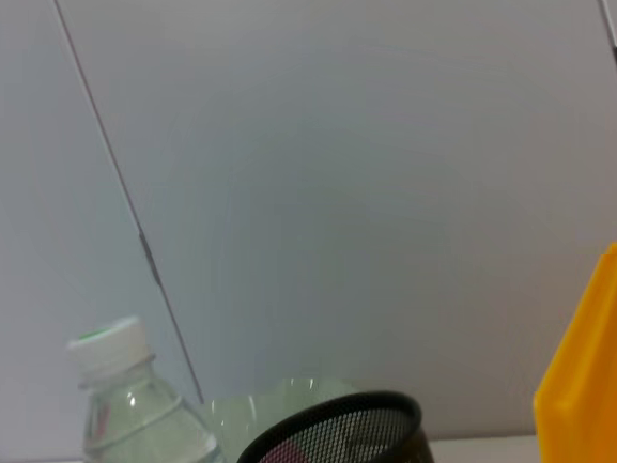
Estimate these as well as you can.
Let me know whether point (x=171, y=90) is farther from the camera than 1000 millimetres. Reply YES or NO. -> NO
Give the 3D distance separating point (x=171, y=90) and point (x=600, y=50). Use millimetres. -> 310 millimetres
Point (x=311, y=298) is less than 1100 millimetres from camera, true? Reply YES or NO. -> YES
Is point (x=557, y=161) further back in the scene than point (x=307, y=388)? Reply YES or NO. -> NO
